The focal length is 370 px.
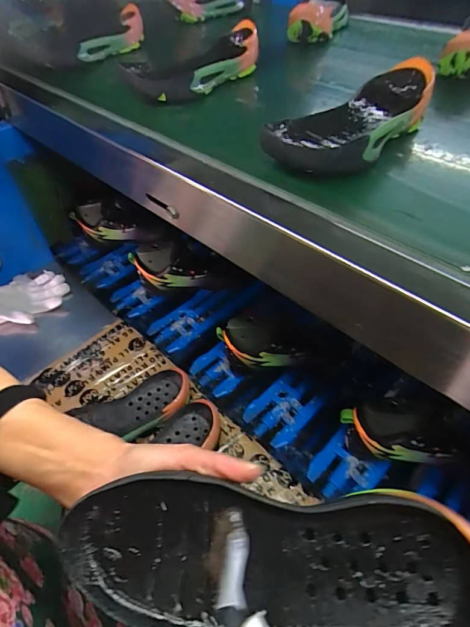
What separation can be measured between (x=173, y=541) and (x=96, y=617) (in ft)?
1.114

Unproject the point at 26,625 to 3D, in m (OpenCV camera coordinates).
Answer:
(-0.170, 0.253, 0.304)

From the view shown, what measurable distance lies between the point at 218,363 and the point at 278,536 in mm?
486

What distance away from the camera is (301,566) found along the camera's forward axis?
23.1 centimetres

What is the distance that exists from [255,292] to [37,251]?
0.515 meters

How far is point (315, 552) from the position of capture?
0.231 m

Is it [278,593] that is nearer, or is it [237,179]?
[278,593]

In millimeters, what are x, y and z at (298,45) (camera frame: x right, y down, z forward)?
(116, -490, 685)

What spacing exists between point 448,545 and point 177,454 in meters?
0.176

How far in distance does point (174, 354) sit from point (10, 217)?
1.514ft

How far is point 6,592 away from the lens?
0.307 m

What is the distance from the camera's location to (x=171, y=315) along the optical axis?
2.660ft

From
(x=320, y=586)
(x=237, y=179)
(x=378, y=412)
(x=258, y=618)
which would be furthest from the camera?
(x=378, y=412)

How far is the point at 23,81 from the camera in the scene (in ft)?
2.127

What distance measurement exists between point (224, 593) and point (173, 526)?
0.176ft

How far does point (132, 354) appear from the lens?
71.0 cm

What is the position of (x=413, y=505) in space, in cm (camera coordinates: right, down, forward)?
(10.1, 10.9, 21.3)

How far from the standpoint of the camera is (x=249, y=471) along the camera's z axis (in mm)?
247

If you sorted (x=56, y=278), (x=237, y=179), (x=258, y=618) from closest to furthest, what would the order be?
(x=258, y=618)
(x=237, y=179)
(x=56, y=278)

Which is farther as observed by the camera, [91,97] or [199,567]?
[91,97]

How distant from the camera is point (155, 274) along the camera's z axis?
800 millimetres

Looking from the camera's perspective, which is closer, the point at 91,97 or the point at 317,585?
the point at 317,585

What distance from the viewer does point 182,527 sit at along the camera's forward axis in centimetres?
25.2
